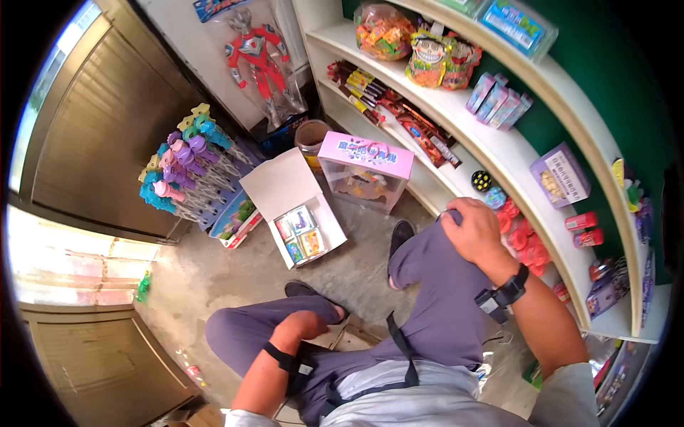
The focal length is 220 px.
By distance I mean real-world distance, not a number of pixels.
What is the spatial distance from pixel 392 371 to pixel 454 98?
573mm

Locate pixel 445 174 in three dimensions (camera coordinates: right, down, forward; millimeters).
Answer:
(290, -130, 575)

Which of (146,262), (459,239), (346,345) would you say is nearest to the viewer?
(459,239)

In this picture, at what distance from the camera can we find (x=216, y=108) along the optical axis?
24.87 inches

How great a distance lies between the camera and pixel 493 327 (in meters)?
0.755

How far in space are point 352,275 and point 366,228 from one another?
19.6 cm

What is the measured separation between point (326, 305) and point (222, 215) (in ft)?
1.696

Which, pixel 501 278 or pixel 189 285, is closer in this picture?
pixel 501 278

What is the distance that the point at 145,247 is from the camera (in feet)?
3.246

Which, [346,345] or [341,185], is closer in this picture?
[346,345]

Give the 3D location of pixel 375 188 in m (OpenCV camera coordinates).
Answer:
(0.111, -0.111, 0.765)

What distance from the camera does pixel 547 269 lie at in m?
0.427

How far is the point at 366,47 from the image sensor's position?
1.162 ft

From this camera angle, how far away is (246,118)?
76.1cm

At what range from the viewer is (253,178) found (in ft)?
2.469

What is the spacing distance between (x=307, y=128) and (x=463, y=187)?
2.014 feet

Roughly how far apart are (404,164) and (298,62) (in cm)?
54.5

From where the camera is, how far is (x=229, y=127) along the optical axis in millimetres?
741

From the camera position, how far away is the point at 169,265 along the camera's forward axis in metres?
0.936

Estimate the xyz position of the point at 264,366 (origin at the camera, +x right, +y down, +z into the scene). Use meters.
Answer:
(-0.154, 0.283, 0.335)

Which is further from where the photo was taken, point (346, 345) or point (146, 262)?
point (146, 262)

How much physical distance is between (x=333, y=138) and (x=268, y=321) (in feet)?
1.686

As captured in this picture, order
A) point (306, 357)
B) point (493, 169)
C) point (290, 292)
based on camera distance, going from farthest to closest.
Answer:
point (290, 292), point (306, 357), point (493, 169)
